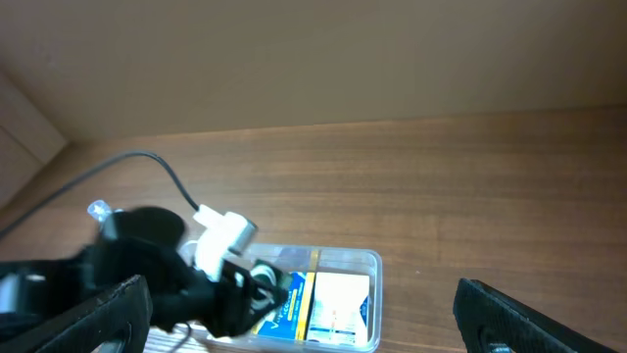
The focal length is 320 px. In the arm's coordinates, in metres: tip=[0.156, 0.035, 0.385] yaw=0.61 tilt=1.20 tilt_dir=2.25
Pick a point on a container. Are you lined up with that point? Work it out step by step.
Container: at (358, 261)
Spot straight below the gripper: below the picture
Error right in the picture ≈ 0.006 m
Error up in the picture ≈ 0.200 m
Picture right, in the arm's axes = (cos(yaw), sin(yaw)) = (cos(0.61), sin(0.61)) = (0.820, 0.573)
Picture up, in the arm's axes = (-sin(yaw), cos(yaw)) = (-0.573, 0.820)
Move = error right * picture right + error up * picture up = 0.006 * (0.820, 0.573) + 0.200 * (-0.573, 0.820) = (-0.110, 0.167) m
Goal = tip + move = (0.156, 0.035) + (-0.110, 0.167) = (0.046, 0.202) m
Length of the move = sqrt((-0.110)^2 + 0.167^2) = 0.200 m
Lined up (within 0.02 m)? 0.200 >= 0.02, so no
